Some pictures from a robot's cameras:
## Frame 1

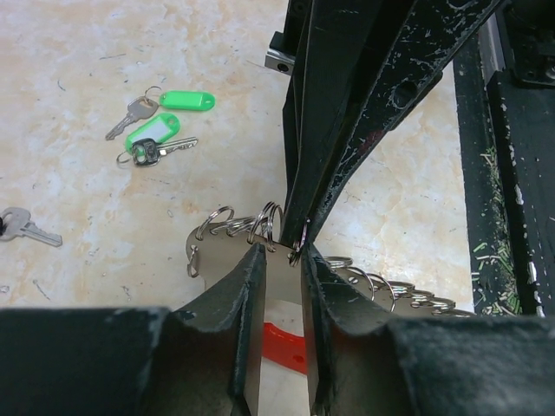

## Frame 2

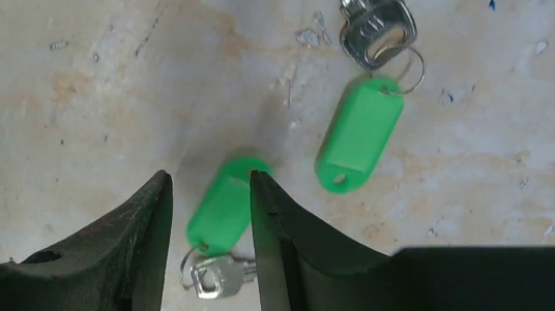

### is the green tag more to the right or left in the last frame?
right

